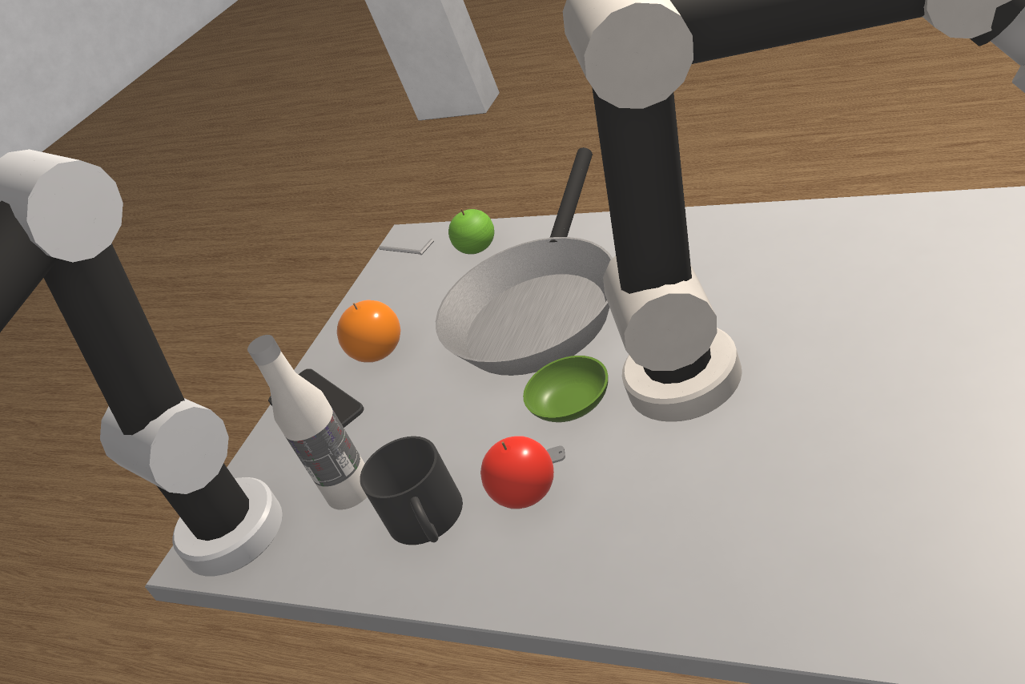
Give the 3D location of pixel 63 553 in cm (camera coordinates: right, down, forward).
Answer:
(-98.9, 46.5, 264.4)

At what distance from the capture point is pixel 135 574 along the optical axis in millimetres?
2505

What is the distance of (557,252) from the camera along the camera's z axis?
1.58 m

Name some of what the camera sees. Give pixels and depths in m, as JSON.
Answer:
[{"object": "bottle", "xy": [311, 427], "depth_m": 1.303}, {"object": "pan", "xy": [530, 297], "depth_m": 1.565}]

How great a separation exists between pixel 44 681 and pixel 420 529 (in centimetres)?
142.9

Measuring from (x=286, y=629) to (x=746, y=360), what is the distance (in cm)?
123.9

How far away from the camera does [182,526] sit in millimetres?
1399

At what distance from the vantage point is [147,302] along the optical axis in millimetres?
3393

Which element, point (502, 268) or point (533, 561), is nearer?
point (533, 561)

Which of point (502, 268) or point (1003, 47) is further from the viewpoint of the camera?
point (502, 268)

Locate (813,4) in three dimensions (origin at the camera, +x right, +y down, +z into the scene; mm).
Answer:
(278, -312, 1110)

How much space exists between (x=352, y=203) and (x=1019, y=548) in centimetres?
261.4

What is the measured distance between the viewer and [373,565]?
1.29m

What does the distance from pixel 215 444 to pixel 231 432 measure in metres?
1.51

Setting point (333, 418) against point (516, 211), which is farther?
point (516, 211)

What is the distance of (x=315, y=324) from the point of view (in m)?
3.00

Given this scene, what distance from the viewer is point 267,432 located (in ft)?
5.06

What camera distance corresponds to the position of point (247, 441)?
1.54m
